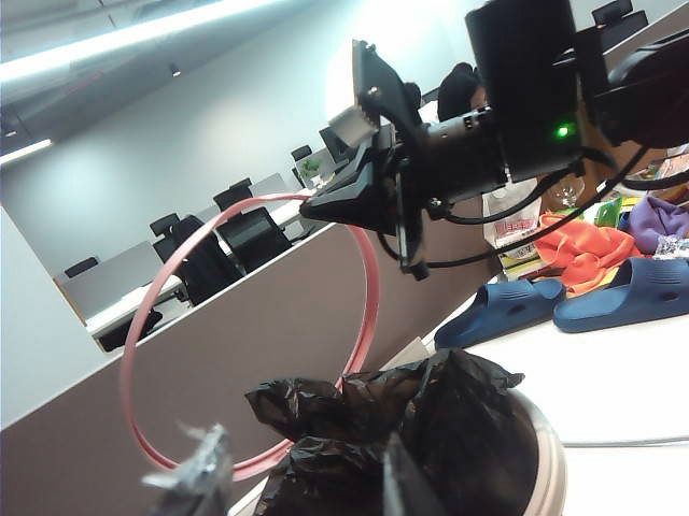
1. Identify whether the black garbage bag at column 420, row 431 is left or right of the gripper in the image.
Right
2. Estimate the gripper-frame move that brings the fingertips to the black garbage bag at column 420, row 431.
4.8 cm to the right / 15.5 cm down / 14.4 cm forward
